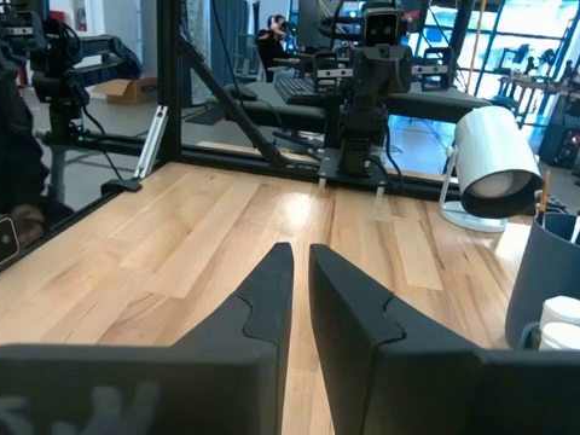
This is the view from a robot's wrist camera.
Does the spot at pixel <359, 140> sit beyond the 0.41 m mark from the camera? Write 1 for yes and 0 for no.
1
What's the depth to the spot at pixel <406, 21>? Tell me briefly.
Approximately 0.557 m.
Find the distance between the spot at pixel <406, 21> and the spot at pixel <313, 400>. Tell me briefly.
Around 0.509 m, point to point.
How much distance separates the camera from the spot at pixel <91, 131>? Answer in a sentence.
The depth is 0.820 m.
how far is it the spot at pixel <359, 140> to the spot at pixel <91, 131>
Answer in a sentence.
My estimate is 0.562 m.
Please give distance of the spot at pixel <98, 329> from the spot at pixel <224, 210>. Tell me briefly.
0.283 m
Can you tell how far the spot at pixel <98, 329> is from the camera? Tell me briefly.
0.331 m.
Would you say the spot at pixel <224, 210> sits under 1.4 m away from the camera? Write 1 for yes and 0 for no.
1
